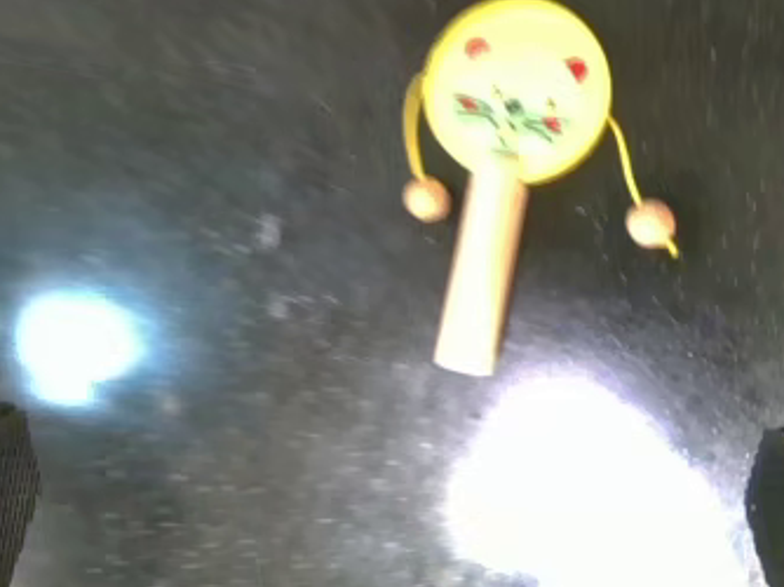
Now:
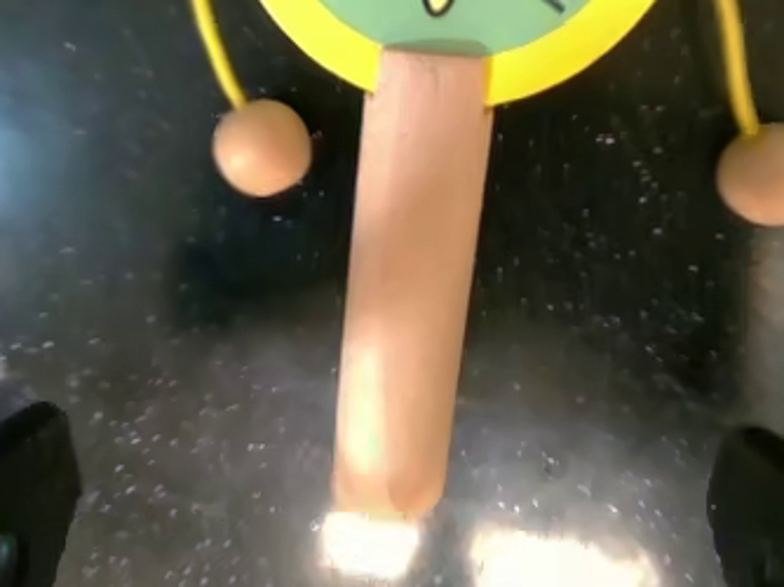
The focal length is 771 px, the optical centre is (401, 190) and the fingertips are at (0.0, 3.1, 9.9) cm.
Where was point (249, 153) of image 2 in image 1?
[422, 197]
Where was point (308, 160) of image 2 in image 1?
[447, 208]
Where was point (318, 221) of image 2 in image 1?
[447, 242]
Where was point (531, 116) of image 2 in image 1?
[546, 198]
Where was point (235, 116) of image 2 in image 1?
[417, 183]
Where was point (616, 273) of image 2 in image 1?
[585, 276]
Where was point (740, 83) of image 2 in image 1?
[631, 181]
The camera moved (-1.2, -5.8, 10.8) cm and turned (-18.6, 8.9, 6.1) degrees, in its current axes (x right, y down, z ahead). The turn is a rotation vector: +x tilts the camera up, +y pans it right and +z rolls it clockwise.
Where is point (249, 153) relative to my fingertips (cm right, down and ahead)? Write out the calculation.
In image 1: (422, 197)
Lens distortion: small
Corrected for the turn = (422, 197) rotated by (18.6, -8.9, -6.1) degrees = (285, -59)
Shift in y = -59 - 153 = -212 px
Pixels from centre = -59 - 190 = -249 px
Depth = (focal length · move down - pixels from centre · move ahead) / shift = (771 · (-5.8) - (-249) · 10.8) / (-212) = (-4471.8 - (-2689.2)) / (-212) = -1782.6 / (-212) = 8.4 cm
Right of the camera = (x - centre x) · depth / focal length = (249 - 401) · 8.4 / 771 = -1.7 cm
Down from the camera = (y - centre y) · depth / focal length = (153 - 190) · 8.4 / 771 = -0.4 cm
Offset = (right, down, depth) - fingertips = (-1.7, -0.4, 8.4) - (0.0, 3.1, 9.9) = (-1.7, -3.5, -1.5) cm
Between the fingers? no
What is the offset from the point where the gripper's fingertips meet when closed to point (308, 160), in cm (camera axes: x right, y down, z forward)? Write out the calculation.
In image 1: (447, 208)
Lens distortion: small
Corrected for the turn = (447, 208) rotated by (18.6, -8.9, -6.1) degrees = (313, -49)
Shift in y = -49 - 160 = -209 px
Pixels from centre = -49 - 190 = -239 px
Depth = (focal length · move down - pixels from centre · move ahead) / shift = (771 · (-5.8) - (-239) · 10.8) / (-209) = (-4471.8 - (-2581.2)) / (-209) = -1890.6 / (-209) = 9.0 cm
Right of the camera = (x - centre x) · depth / focal length = (308 - 401) · 9.0 / 771 = -1.1 cm
Down from the camera = (y - centre y) · depth / focal length = (160 - 190) · 9.0 / 771 = -0.4 cm
Offset = (right, down, depth) - fingertips = (-1.1, -0.4, 9.0) - (0.0, 3.1, 9.9) = (-1.1, -3.5, -0.9) cm
Between the fingers? no
